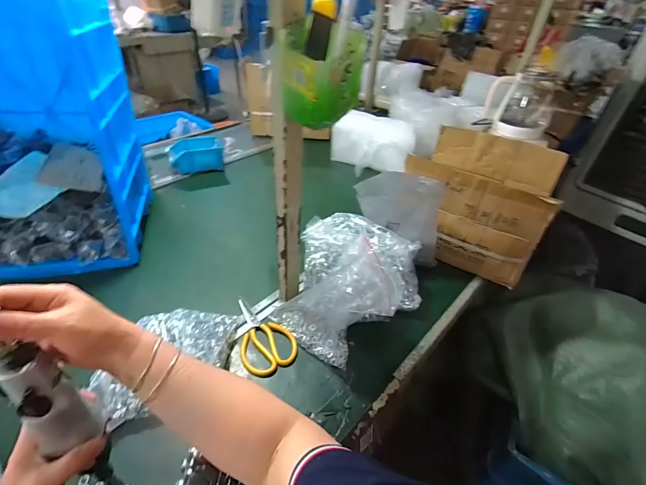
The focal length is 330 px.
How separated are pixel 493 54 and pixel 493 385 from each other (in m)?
1.67

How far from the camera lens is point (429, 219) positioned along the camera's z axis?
761 mm

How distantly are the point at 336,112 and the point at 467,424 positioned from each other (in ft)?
3.97

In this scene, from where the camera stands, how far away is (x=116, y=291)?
752mm

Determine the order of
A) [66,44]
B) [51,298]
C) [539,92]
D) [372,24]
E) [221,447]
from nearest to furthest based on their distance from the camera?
[51,298]
[221,447]
[66,44]
[539,92]
[372,24]

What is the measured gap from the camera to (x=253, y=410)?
0.36 meters

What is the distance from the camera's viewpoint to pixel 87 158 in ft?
2.61

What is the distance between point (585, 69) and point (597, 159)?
1.699 feet

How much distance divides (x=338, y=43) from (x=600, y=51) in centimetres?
126.9

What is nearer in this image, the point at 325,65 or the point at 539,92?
the point at 325,65

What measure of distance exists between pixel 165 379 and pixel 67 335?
9.6cm

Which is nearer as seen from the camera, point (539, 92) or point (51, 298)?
point (51, 298)

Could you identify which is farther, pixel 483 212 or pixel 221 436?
pixel 483 212

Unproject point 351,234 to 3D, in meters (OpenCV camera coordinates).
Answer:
(0.067, -0.020, 0.783)

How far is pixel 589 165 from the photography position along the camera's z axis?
58.54 inches

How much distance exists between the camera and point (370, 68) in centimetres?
170.4

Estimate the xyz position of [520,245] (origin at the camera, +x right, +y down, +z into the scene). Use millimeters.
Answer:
(432, 7, 729)

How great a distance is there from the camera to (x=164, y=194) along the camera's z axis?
1.12 m

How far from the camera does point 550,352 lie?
35.72 inches

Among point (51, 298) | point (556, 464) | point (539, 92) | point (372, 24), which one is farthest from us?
point (372, 24)

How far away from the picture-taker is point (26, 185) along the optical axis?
2.430 ft

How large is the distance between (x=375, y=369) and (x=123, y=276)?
60.6 cm

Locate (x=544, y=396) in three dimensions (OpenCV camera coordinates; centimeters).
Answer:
(61.1, 42.5, 91.8)
